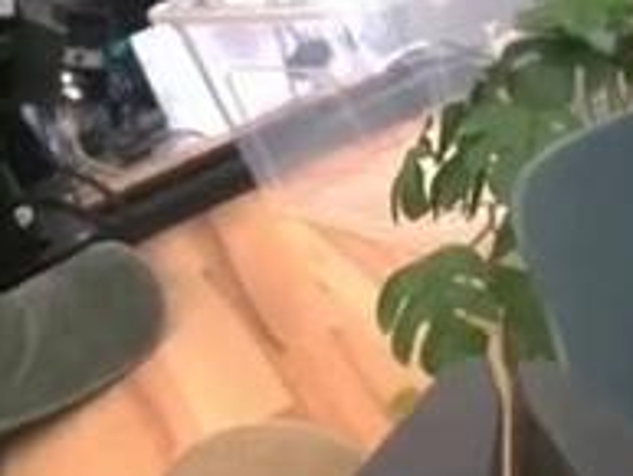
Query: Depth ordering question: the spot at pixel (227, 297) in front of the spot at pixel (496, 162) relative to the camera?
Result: No.
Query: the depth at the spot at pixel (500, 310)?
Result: 39.7 centimetres.
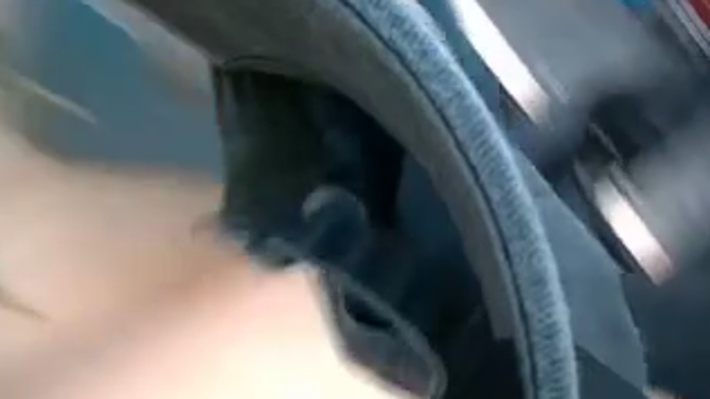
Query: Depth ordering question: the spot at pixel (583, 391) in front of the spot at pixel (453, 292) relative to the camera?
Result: Yes.
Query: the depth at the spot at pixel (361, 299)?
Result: 12.2 centimetres.
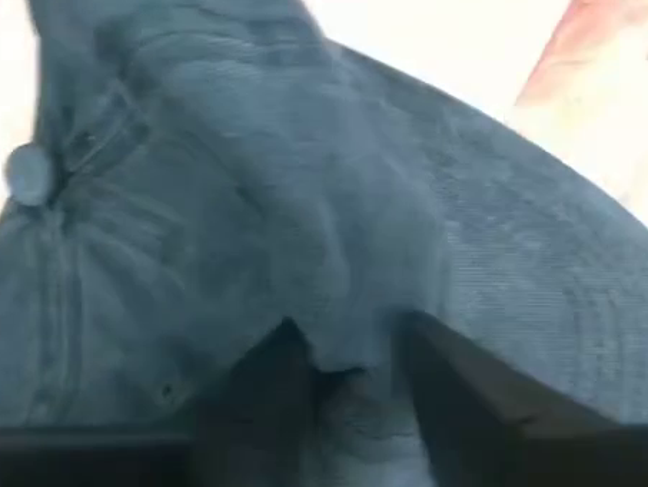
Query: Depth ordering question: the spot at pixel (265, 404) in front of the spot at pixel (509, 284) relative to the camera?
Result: Yes.
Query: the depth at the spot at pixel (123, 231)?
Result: 11.9 centimetres.
